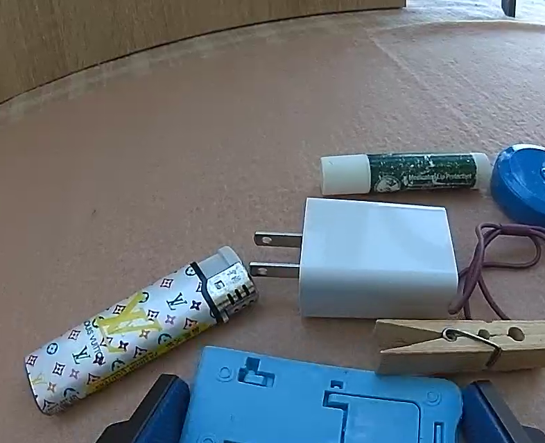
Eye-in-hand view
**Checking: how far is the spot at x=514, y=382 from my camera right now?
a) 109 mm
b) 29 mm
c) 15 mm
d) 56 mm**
a

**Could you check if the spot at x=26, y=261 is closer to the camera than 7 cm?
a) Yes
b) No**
b

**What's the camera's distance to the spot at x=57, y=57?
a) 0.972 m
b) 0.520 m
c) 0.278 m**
c

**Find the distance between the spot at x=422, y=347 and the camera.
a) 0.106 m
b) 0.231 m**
a

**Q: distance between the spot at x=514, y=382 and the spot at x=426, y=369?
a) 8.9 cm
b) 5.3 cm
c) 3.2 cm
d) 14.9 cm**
c

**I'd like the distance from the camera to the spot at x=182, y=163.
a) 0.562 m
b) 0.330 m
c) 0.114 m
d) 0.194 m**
d

